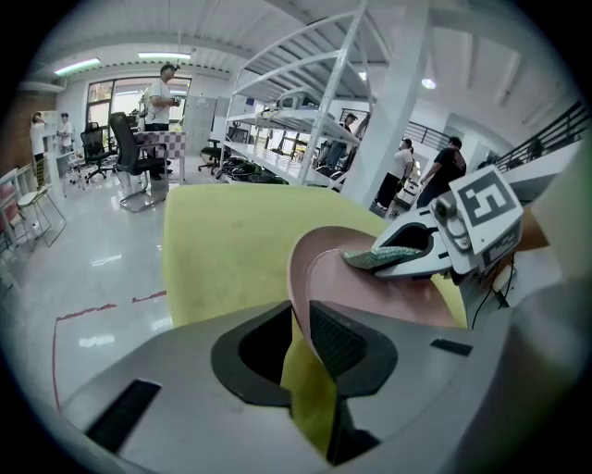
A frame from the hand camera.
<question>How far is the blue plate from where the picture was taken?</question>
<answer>There isn't a blue plate in this view.</answer>
